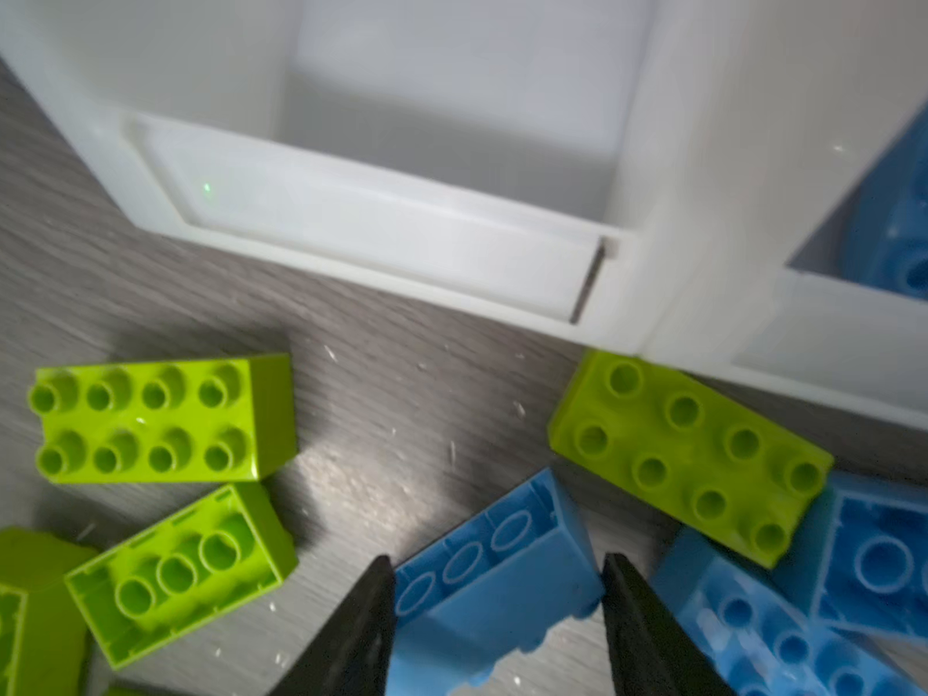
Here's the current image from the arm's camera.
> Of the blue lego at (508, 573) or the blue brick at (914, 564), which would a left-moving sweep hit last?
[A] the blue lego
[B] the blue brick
A
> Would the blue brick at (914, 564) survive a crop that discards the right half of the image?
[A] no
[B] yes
A
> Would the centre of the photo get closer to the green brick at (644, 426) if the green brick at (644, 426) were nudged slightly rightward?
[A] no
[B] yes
A
